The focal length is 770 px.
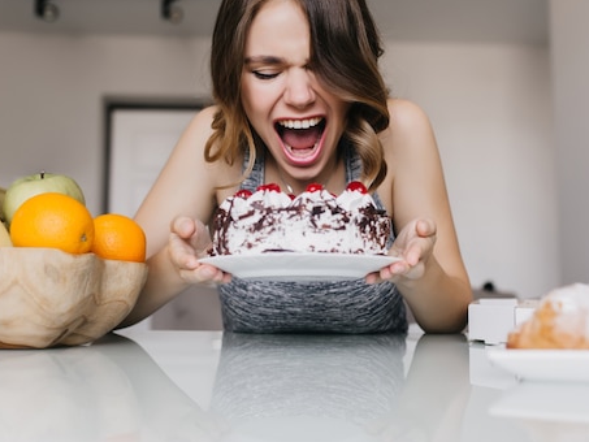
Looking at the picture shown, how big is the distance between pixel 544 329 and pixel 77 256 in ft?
1.63

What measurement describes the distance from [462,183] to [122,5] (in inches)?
99.2

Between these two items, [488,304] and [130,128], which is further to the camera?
[130,128]

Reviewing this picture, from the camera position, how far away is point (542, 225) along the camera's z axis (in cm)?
525

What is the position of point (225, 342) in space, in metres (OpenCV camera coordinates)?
(-0.09, 0.16, 1.00)

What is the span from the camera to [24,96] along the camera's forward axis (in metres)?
5.24

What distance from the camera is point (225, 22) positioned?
133cm

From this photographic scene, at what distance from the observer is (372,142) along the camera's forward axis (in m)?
1.37

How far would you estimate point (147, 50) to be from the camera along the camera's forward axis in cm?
526

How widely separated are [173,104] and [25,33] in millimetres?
1083

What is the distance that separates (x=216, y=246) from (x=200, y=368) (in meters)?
0.34

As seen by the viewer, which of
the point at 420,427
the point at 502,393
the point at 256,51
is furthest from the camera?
the point at 256,51

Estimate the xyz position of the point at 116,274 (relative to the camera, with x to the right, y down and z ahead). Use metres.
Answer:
(-0.21, 0.06, 0.90)

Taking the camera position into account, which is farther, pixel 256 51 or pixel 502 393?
pixel 256 51

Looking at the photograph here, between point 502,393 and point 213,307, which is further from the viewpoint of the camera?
point 213,307

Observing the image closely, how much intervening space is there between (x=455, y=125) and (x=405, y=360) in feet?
15.6

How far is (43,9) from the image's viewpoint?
4.44 metres

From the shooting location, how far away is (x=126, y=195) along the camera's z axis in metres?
5.37

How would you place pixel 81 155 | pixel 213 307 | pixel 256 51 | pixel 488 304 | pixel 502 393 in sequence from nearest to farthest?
pixel 502 393, pixel 488 304, pixel 256 51, pixel 213 307, pixel 81 155

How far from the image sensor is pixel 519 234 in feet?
17.3

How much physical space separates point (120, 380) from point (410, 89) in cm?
496

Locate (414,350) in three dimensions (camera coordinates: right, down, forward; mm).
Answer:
(136, 147, 884)

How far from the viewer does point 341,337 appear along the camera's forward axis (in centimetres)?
110
